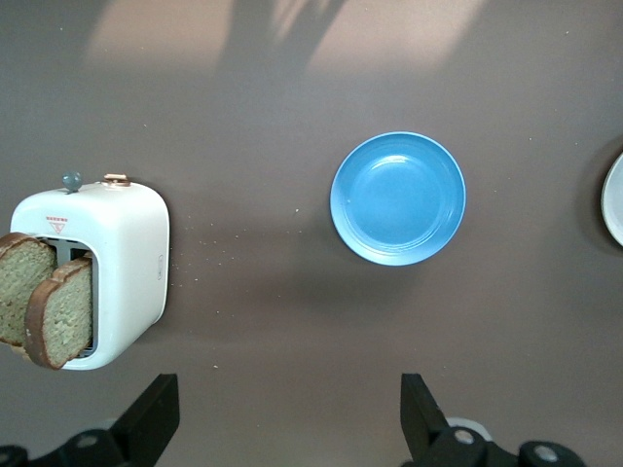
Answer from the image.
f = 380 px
<question>I want a half-size crop that includes the toaster. Which half do I discard, right or left?</question>
<answer>Right</answer>
<question>If I rotate the picture 270 degrees clockwise, is the gripper above or below the toaster?</question>
<answer>Above</answer>
